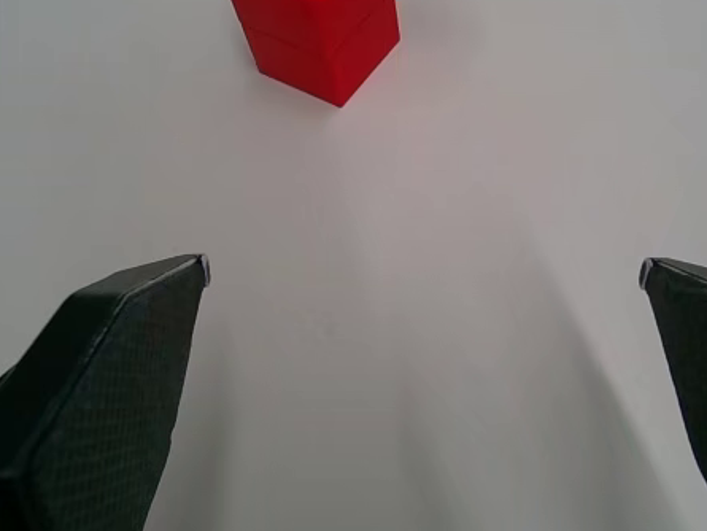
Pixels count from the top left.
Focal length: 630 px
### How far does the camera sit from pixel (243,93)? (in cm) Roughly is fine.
18 cm

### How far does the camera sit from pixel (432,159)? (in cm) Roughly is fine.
16 cm

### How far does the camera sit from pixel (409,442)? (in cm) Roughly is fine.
13 cm

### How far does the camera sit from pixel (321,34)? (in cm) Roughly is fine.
16 cm

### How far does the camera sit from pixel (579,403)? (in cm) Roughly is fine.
13 cm

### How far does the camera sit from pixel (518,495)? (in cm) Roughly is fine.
12 cm

